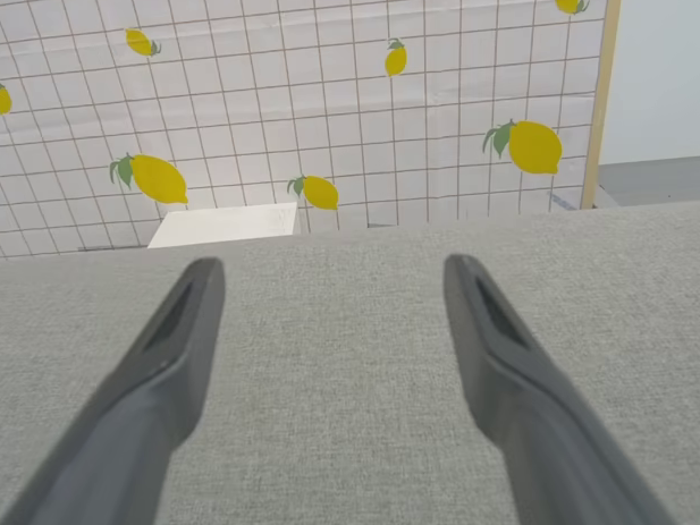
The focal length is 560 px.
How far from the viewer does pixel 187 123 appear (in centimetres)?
80.7

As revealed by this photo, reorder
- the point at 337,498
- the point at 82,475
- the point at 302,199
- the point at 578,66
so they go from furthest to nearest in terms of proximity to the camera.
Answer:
the point at 302,199 > the point at 578,66 > the point at 337,498 > the point at 82,475

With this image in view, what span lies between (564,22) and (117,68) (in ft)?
2.056

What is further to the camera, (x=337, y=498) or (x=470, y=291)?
(x=337, y=498)

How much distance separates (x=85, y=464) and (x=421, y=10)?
2.546ft

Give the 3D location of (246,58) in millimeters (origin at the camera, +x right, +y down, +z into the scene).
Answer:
(-147, -291, 759)

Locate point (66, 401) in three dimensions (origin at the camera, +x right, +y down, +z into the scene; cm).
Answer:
(-12.9, 6.3, 24.3)

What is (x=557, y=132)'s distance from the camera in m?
0.833

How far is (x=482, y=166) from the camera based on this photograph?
86.0 cm

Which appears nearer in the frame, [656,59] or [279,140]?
[279,140]

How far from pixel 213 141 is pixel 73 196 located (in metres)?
0.261

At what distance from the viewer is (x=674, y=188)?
104.7 centimetres

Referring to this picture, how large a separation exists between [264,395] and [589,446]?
7.23 inches

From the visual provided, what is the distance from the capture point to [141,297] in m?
0.316

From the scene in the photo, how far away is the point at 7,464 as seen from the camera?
0.708 feet

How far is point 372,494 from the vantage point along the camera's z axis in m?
0.194

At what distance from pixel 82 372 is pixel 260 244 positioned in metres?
0.144

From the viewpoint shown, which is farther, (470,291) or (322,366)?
(322,366)

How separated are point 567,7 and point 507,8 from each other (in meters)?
0.081

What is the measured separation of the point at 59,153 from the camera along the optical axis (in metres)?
0.826

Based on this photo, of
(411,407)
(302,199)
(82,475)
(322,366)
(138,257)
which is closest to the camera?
(82,475)

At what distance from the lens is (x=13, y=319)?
0.308m

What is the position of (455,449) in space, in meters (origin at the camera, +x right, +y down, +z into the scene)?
(0.038, 0.068, 0.208)
